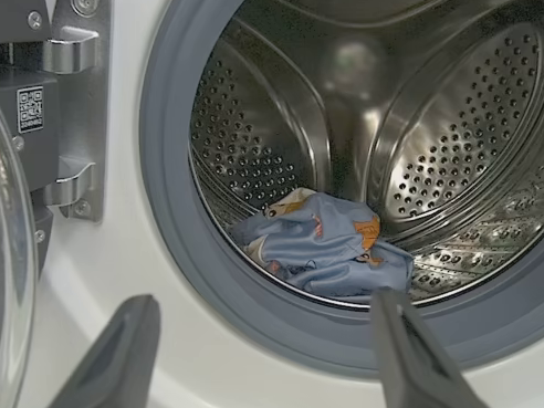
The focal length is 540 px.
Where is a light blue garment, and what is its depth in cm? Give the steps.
Pixel: (304, 239)
Edge pixels: (240, 221), (411, 271)
Size in pixels = √((411 - 240)² + (271 - 221)²) = 178 px
Real size ≈ 16.4 cm
Depth = focal length · real size / size in pixels = 540 · 16.4 / 178 = 49.8 cm
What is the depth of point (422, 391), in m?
0.077
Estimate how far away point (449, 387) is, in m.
0.077
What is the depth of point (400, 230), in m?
0.724
